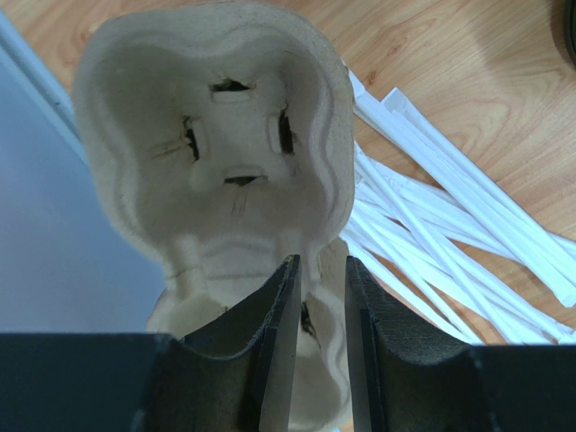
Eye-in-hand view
How far away does point [229, 405] sit from the point where this was shot? About 0.053 m
how far is it point [255, 92] to point [572, 410] About 0.172 m
Could you figure out which of point [255, 92] and point [372, 234] is farther away? Point [372, 234]
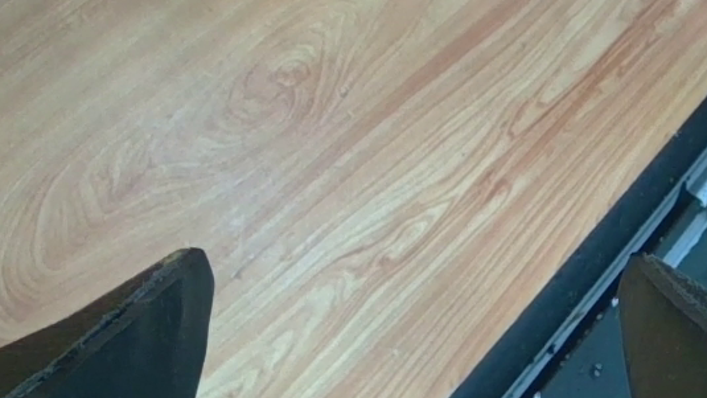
How far away does point [105, 8] sit from the point where this was shot? About 0.319 m
how far is it point [271, 220] to point [379, 114] About 0.069 m
Could you figure out which of point [143, 247] and point [25, 381] is farther away? Point [143, 247]
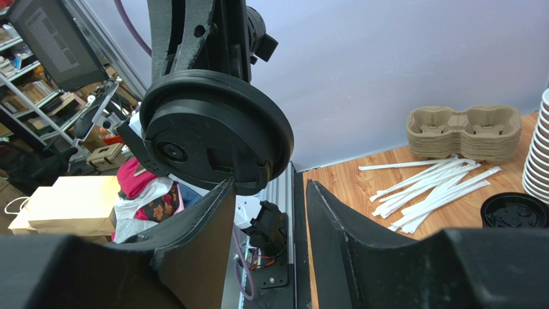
How far away does point [466, 159] sit from the point where this was shot? About 0.654 m
how far is it point [191, 95] to point [410, 233] About 0.603 m
